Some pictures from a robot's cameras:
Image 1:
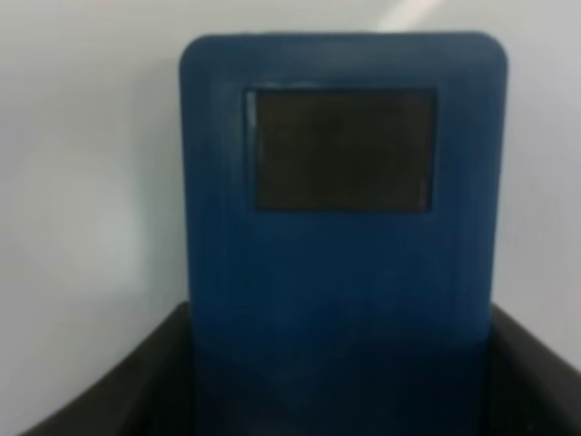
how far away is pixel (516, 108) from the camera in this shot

Around 0.148 m.

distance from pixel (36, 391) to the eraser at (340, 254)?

Around 0.114 m.

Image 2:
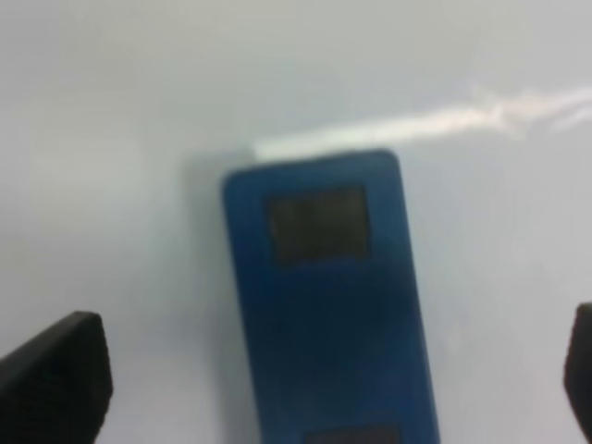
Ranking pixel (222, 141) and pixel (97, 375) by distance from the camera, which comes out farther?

Pixel (222, 141).

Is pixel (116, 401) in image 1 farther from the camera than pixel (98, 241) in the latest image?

No.

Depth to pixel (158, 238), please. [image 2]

Around 0.228 m.

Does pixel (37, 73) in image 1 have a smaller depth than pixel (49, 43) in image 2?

Yes.

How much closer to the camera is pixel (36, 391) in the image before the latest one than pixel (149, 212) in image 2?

0.062 m.

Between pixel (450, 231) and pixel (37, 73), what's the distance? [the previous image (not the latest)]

Around 0.121 m.

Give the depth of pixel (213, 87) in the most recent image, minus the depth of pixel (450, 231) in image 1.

0.129 m.

